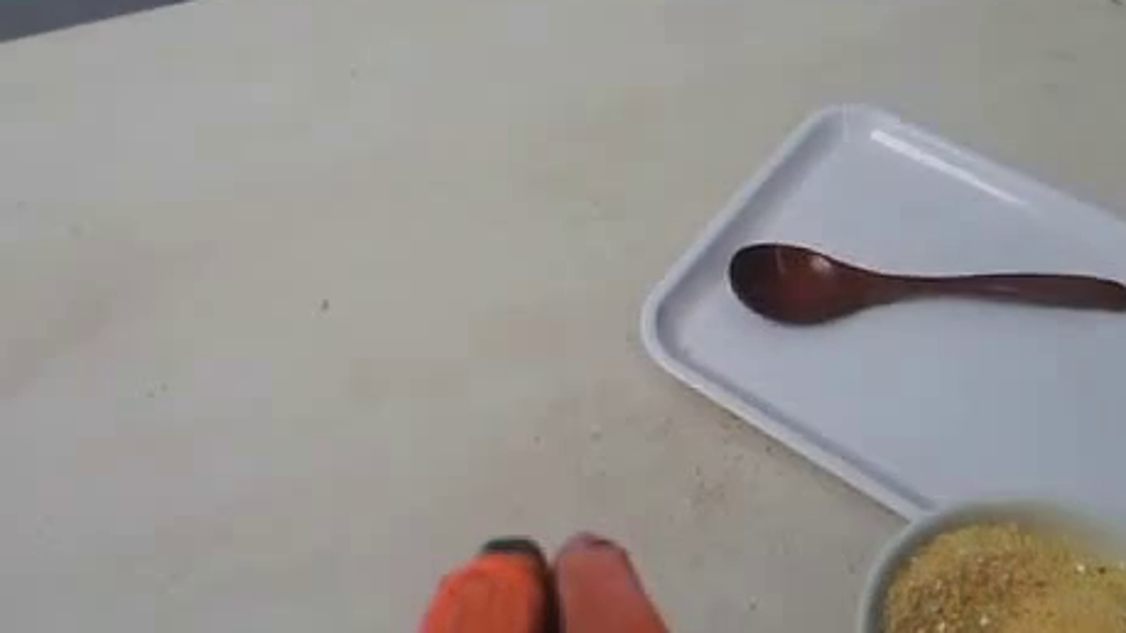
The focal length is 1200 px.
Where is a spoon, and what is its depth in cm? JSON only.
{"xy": [796, 285], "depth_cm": 53.4}
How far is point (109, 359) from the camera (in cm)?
53.8
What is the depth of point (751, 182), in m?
0.570
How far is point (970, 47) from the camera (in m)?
0.637
